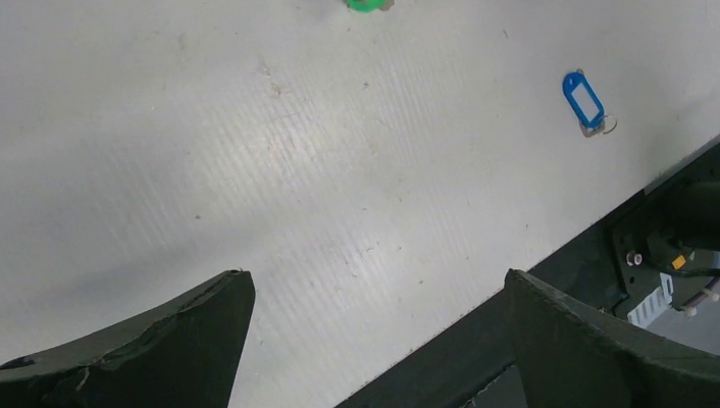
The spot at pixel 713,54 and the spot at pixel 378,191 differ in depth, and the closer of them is the spot at pixel 378,191.
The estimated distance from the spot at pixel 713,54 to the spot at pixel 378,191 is 376 mm.
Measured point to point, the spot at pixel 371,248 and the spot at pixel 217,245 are 93 mm apart.
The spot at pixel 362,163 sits 277 mm from the camera.
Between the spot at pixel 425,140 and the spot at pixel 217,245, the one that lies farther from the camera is the spot at pixel 425,140.
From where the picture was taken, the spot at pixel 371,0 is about 266 mm away.
